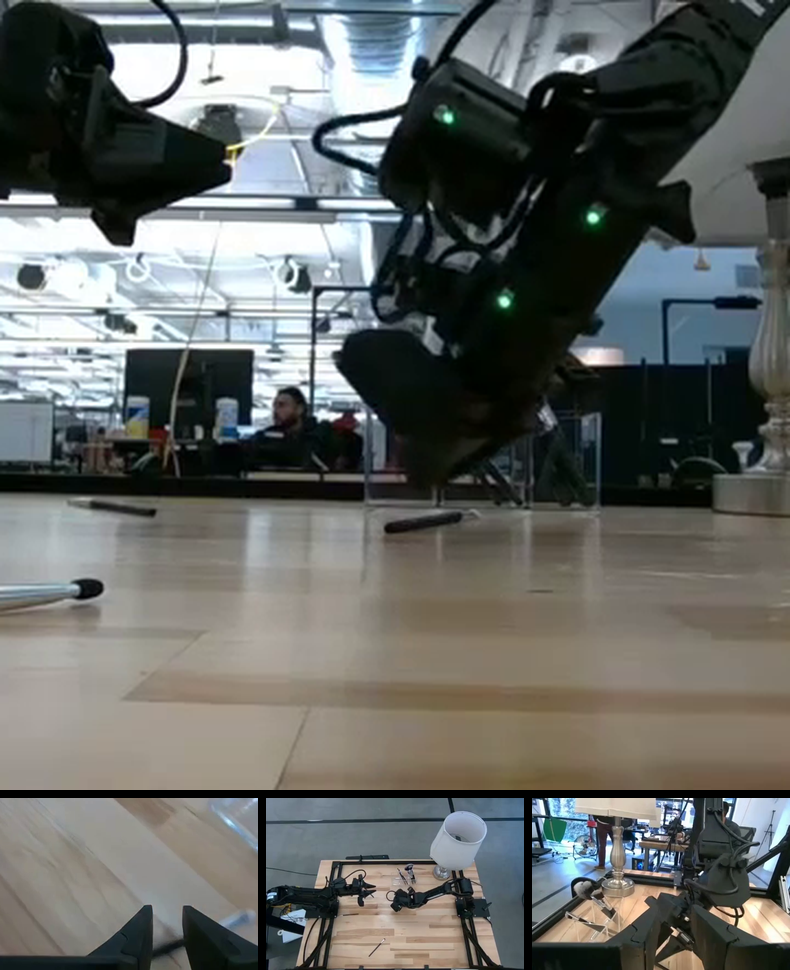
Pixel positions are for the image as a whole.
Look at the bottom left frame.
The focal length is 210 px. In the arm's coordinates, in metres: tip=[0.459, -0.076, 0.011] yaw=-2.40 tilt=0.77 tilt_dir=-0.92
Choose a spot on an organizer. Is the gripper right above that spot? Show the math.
Organizer: at (257, 808)
Where the gripper would land: (161, 921)
Error right in the picture ≈ 0.086 m
Error up in the picture ≈ 0.099 m
Picture right, in the arm's axes = (cos(yaw), sin(yaw)) = (cos(-2.40), sin(-2.40)) = (-0.737, -0.675)
Picture up, in the arm's axes = (-sin(yaw), cos(yaw)) = (0.675, -0.737)
Move = error right * picture right + error up * picture up = 0.086 * (-0.737, -0.675) + 0.099 * (0.675, -0.737) = (0.003, -0.131) m
Goal = tip + move = (0.459, -0.076) + (0.003, -0.131) = (0.462, -0.207) m
Distance to move = sqrt(0.003^2 + (-0.131)^2) = 0.131 m
Lined up (within 0.02 m)? 0.131 >= 0.02, so no
